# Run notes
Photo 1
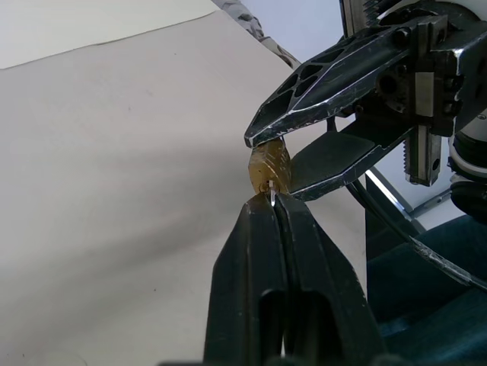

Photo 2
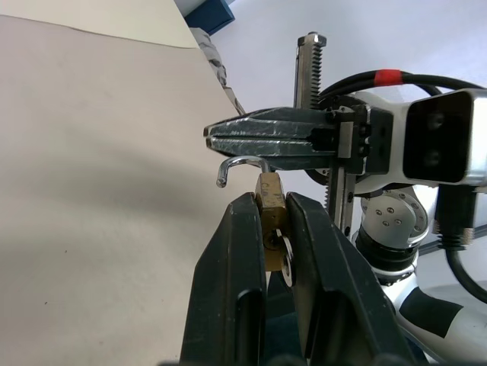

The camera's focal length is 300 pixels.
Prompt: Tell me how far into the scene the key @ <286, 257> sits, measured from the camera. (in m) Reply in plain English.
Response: Relative to the camera, the key @ <286, 257> sits at a depth of 0.085 m.

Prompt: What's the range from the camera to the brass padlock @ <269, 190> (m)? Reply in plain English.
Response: The camera sees the brass padlock @ <269, 190> at a depth of 0.100 m.

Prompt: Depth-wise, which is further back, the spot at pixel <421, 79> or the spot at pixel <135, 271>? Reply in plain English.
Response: Of the spot at pixel <421, 79> and the spot at pixel <135, 271>, the one farther from the camera is the spot at pixel <135, 271>.

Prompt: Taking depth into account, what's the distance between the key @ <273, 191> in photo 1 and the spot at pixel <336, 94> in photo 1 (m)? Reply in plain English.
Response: The direct distance between the key @ <273, 191> in photo 1 and the spot at pixel <336, 94> in photo 1 works out to 0.039 m.

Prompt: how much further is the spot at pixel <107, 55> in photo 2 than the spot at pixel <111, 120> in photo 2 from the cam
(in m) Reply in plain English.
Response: The distance from the camera to the spot at pixel <107, 55> in photo 2 exceeds that to the spot at pixel <111, 120> in photo 2 by 0.043 m.

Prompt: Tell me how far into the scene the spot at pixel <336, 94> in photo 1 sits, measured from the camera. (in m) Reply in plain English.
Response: The scene depth at the spot at pixel <336, 94> in photo 1 is 0.100 m.

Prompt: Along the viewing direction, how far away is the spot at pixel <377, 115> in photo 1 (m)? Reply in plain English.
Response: The scene depth at the spot at pixel <377, 115> in photo 1 is 0.144 m.

